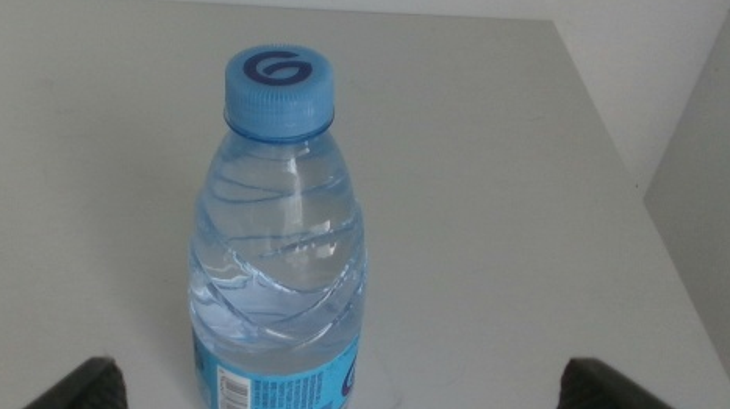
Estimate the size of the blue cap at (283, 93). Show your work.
Real size: about 3.0 cm
Endpoints: (225, 93), (333, 93)
Size in pixels = 333 - 225 = 108 px
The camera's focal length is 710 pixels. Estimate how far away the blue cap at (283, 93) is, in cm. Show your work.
Depth = focal length * real size / size in pixels = 710 * 3.0 / 108 = 19.7 cm
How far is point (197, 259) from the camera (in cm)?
23.5
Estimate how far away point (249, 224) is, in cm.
21.6
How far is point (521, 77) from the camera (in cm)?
53.4
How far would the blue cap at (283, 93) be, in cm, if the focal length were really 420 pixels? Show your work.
Depth = focal length * real size / size in pixels = 420 * 3.0 / 108 = 11.7 cm
